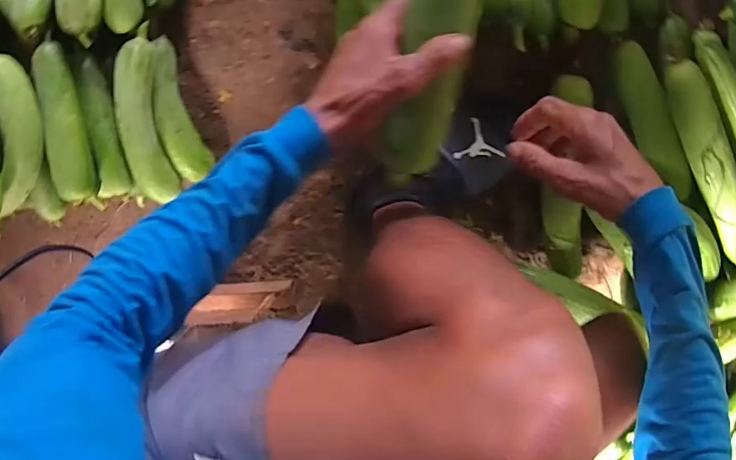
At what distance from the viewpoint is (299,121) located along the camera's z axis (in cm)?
36.0

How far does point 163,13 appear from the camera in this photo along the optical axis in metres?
0.59

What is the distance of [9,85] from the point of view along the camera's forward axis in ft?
1.63

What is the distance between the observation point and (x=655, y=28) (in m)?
0.55

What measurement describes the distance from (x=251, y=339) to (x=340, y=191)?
34.0 cm

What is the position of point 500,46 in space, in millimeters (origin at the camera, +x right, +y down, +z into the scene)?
(173, -221, 594)

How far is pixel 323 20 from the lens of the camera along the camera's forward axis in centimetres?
61.5

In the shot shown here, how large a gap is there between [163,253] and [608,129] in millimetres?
336

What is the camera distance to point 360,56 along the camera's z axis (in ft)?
1.23

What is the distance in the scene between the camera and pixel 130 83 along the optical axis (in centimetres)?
56.1

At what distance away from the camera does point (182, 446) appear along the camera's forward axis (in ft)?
1.05

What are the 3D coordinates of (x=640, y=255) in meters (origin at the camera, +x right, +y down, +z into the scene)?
(0.206, 0.020, 0.342)

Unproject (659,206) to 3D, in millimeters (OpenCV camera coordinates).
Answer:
(213, -15, 324)

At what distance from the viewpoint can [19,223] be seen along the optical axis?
0.75 meters
